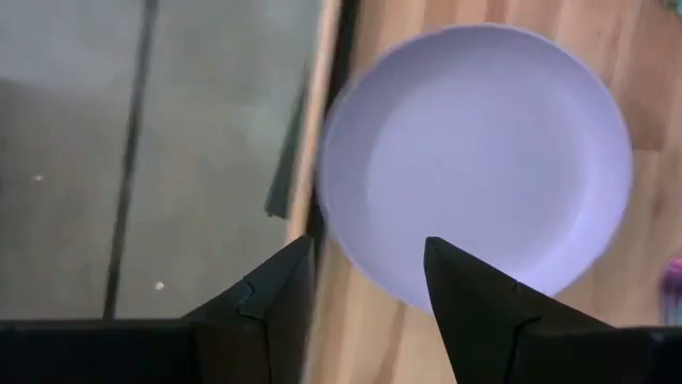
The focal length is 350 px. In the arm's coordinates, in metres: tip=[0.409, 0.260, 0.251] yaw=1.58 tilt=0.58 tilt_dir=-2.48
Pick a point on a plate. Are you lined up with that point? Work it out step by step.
Plate: pixel (480, 160)
Spot straight below the gripper: (448, 239)
Gap right in the image ≈ 0.032 m
Gap up in the image ≈ 0.073 m
Image right, in the arm's axes = (cos(yaw), sin(yaw)) = (cos(1.58), sin(1.58)) = (-0.009, 1.000)
Image up, in the arm's axes = (-sin(yaw), cos(yaw)) = (-1.000, -0.009)
Move = gap right * image right + gap up * image up = 0.032 * (-0.009, 1.000) + 0.073 * (-1.000, -0.009) = (-0.073, 0.031) m
New position = tip + move = (0.409, 0.260) + (-0.073, 0.031) = (0.336, 0.291) m
Length of the move = sqrt((-0.073)^2 + 0.031^2) = 0.079 m
Lined up (within 0.02 m)? 0.079 >= 0.02, so no
